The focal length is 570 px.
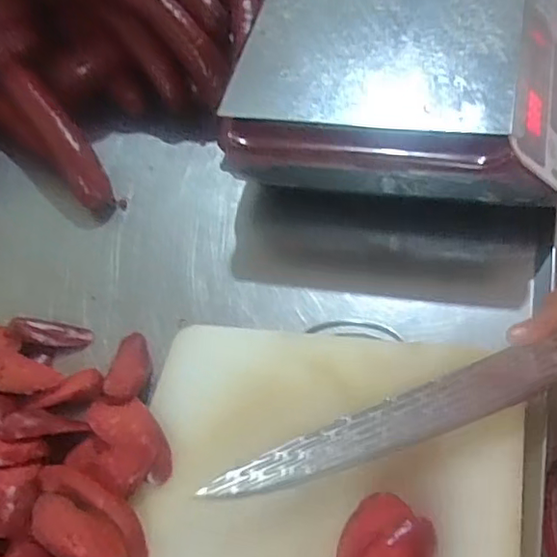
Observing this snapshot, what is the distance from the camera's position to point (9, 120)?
70.0 centimetres

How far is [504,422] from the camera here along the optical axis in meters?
0.387

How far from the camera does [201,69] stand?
26.13 inches

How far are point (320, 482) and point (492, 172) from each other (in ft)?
0.997

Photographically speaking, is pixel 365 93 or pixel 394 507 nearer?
pixel 394 507

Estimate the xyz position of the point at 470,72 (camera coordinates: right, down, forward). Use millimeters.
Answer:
(168, -176, 499)

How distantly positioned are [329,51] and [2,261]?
0.473 meters

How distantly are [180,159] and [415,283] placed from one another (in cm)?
28.8

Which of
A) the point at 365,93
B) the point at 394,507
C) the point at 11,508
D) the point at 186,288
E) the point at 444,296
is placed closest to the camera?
the point at 394,507

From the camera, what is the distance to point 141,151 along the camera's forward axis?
2.263 ft

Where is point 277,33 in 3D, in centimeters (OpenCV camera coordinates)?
(0.5, -22.3, 58.0)

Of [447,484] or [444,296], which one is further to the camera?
[444,296]

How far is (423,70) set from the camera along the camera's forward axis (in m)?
0.507

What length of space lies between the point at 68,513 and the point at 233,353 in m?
0.163

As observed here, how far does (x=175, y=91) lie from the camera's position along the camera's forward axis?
2.187ft

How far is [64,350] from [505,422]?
1.292 feet

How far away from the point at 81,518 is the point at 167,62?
1.514 ft

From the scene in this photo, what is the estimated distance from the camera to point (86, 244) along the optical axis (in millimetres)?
627

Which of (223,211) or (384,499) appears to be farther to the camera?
(223,211)

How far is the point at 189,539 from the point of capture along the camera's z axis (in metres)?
0.395

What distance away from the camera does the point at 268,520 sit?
388 millimetres

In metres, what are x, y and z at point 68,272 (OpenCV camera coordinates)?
(-0.192, -0.001, 0.604)

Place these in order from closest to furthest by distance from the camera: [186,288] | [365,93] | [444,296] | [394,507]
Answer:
[394,507] < [365,93] < [186,288] < [444,296]
